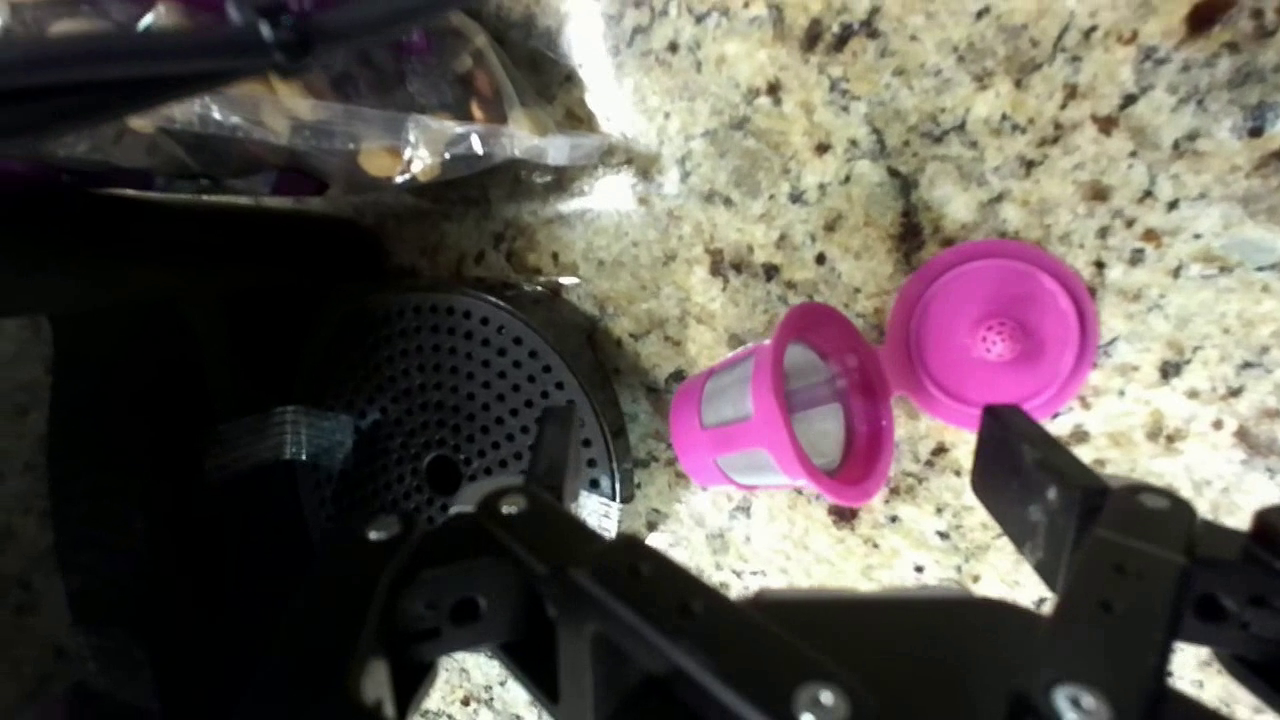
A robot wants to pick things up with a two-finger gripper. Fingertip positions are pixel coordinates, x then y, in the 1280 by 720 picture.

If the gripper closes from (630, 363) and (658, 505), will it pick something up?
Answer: No

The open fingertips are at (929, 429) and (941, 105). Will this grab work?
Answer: No

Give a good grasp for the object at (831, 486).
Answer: [[691, 318], [912, 513]]

